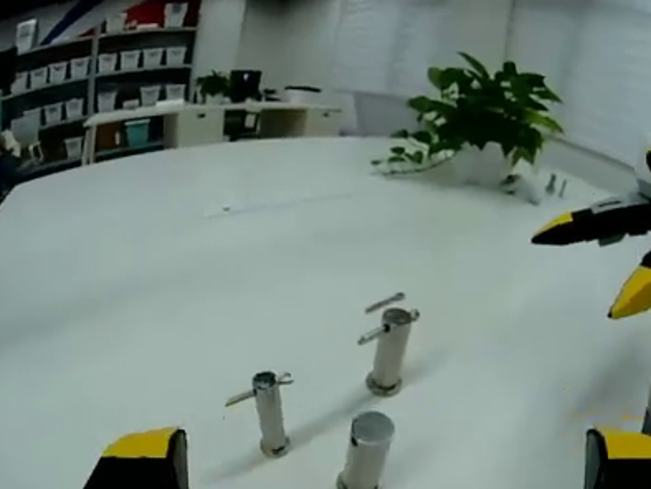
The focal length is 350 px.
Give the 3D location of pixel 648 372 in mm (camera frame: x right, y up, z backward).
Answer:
(349, -132, -241)

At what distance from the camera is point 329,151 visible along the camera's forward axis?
3.423 ft

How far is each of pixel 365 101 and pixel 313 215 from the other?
3.642 ft

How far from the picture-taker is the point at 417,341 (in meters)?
0.289

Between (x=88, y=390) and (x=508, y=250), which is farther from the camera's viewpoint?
(x=508, y=250)

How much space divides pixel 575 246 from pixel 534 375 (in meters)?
0.448

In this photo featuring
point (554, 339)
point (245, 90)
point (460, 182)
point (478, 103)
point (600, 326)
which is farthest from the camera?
point (245, 90)

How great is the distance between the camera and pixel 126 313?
29.3cm

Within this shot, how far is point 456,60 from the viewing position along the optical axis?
2605 mm

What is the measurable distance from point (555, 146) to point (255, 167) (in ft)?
7.440

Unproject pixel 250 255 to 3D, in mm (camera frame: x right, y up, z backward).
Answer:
(-89, -11, -409)

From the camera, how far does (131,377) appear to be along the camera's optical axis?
0.225 metres

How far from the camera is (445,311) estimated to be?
0.335 meters

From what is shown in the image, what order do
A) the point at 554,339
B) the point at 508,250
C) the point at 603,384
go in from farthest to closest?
the point at 508,250 → the point at 554,339 → the point at 603,384

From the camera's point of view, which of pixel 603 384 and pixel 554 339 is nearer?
pixel 603 384

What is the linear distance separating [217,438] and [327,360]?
107mm

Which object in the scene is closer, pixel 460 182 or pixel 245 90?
pixel 460 182

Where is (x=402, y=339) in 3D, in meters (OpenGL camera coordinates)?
(0.049, -0.061, -0.215)

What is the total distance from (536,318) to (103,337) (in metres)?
0.439

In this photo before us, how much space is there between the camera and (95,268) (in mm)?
358

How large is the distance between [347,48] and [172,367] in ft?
13.968

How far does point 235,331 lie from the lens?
11.26 inches

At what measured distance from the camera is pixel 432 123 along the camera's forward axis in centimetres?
88.0
